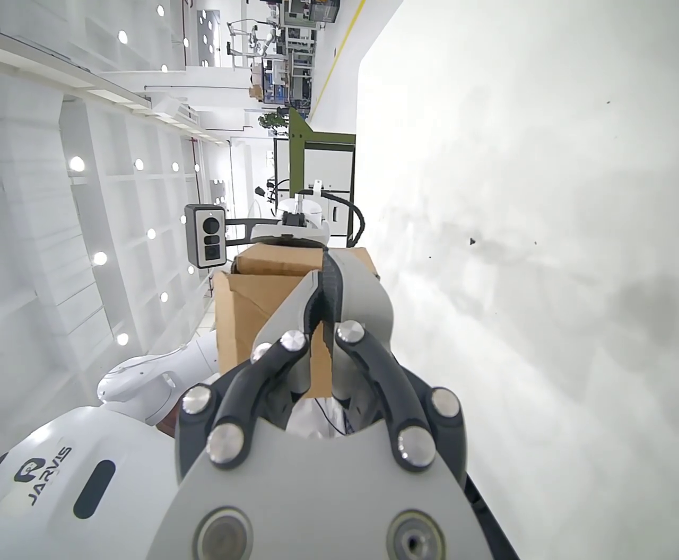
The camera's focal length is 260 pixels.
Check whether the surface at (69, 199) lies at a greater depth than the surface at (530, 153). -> yes
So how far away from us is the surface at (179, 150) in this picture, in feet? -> The surface at (179, 150) sits about 17.2 ft away.
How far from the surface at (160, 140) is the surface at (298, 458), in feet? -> It comes to 20.7 ft.
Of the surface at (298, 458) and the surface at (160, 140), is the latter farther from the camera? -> yes
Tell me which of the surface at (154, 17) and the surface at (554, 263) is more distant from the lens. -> I'd go with the surface at (154, 17).
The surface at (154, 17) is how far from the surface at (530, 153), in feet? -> About 22.4 ft, straight-line.
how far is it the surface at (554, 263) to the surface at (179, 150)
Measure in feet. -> About 21.8 ft, straight-line.
